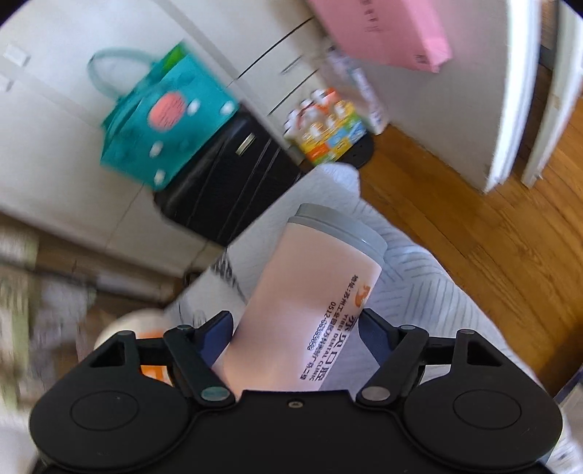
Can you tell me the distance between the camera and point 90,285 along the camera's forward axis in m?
0.812

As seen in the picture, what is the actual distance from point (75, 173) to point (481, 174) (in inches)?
47.76

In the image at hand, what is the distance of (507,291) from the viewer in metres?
0.661

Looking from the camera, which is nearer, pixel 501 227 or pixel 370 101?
pixel 501 227

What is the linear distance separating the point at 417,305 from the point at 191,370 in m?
0.136

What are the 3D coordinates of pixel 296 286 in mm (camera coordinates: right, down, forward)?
(1, 13, 112)

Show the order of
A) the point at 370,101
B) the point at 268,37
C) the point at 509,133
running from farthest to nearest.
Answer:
1. the point at 370,101
2. the point at 268,37
3. the point at 509,133

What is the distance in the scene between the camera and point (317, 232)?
0.113 meters

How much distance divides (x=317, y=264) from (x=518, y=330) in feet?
2.908

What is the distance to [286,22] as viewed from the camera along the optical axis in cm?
62.3

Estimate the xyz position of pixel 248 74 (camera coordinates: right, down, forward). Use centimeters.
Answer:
(-13.9, -55.5, 69.7)

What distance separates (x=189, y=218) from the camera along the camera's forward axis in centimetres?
65.3

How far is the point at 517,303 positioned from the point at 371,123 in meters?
0.833

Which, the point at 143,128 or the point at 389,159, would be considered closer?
the point at 143,128

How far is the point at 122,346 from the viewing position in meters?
0.074

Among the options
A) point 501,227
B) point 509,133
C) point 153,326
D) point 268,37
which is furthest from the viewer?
point 501,227

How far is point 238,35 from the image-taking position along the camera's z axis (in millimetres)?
582

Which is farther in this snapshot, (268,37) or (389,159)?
(389,159)

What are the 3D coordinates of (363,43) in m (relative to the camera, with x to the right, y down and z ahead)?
(0.176, -0.534, 0.519)

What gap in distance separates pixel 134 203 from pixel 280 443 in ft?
2.865

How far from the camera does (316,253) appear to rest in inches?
4.39

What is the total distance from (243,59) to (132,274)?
96.7 cm

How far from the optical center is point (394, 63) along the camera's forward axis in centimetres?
49.9
